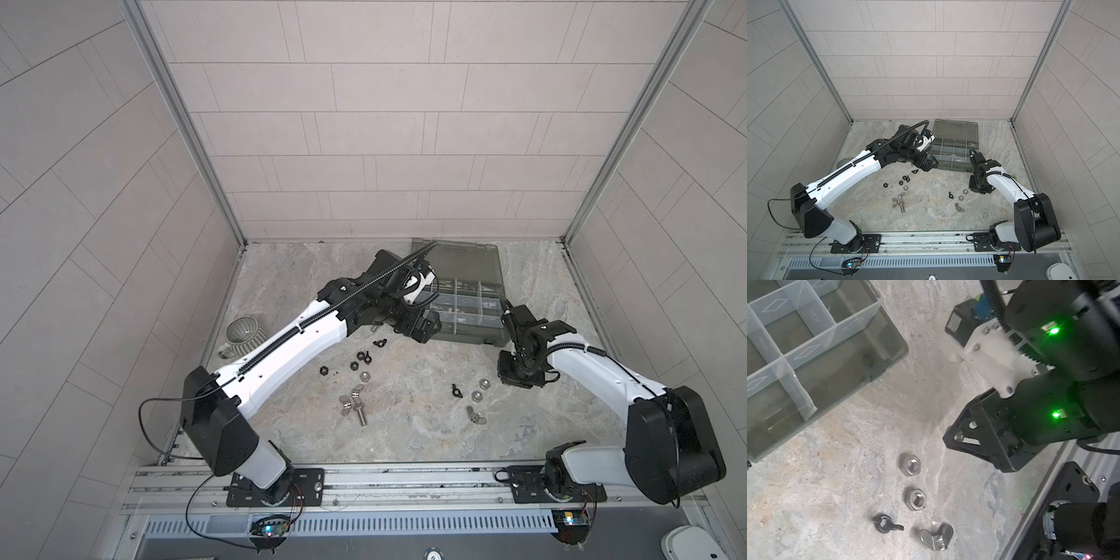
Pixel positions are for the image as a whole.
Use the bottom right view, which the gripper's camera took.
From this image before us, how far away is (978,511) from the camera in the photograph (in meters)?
0.43

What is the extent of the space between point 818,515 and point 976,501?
0.23 metres

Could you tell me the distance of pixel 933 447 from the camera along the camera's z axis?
1.377 ft

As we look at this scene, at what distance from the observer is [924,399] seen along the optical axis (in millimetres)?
432

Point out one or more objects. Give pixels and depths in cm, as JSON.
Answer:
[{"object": "organizer box", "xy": [753, 423], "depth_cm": 28.1}]

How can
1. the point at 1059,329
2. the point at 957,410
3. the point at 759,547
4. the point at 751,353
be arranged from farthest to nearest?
the point at 957,410 > the point at 751,353 > the point at 759,547 > the point at 1059,329

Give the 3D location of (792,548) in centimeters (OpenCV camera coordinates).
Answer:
(-15.0, 13.1, 27.7)

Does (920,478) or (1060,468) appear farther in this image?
(1060,468)

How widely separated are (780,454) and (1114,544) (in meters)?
0.40

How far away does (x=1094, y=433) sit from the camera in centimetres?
24.7

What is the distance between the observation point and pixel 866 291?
36.6cm

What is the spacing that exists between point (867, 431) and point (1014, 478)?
243mm

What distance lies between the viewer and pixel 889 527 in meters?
0.34

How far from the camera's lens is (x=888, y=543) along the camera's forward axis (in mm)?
343

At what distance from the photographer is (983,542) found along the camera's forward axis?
42.5cm

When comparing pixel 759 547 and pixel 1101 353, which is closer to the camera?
pixel 1101 353

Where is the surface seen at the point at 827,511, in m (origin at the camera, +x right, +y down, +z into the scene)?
(-0.122, 0.100, 0.309)

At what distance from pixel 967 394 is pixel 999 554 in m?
0.22
